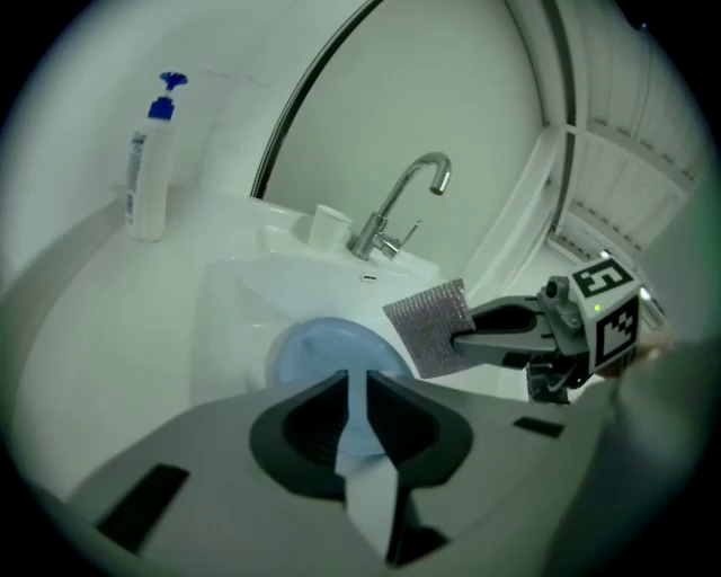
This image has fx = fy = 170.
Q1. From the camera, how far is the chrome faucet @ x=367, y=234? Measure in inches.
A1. Estimated at 14.5 in.

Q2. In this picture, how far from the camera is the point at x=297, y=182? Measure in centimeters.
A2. That's 39.8 cm.

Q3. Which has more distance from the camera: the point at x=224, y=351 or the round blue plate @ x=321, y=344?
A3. The round blue plate @ x=321, y=344 is the more distant one.

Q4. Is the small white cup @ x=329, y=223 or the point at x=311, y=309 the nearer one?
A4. Should be the small white cup @ x=329, y=223.

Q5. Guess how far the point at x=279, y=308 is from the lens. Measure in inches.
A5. It's about 10.9 in away.

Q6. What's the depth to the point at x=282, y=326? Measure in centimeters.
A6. 27.7 cm, roughly.

